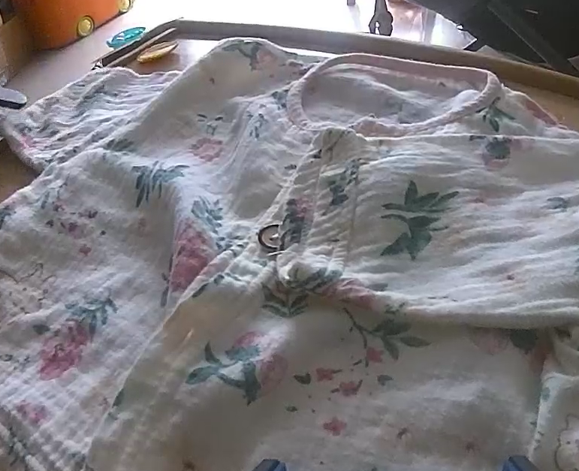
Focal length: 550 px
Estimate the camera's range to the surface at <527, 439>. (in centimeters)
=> 14.2cm
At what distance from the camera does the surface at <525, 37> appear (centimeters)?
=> 65.9cm
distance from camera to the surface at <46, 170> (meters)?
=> 0.298m
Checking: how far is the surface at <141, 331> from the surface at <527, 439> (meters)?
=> 0.142m
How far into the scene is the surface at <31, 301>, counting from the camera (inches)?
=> 9.0in
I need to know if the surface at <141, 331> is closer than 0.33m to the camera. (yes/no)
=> yes
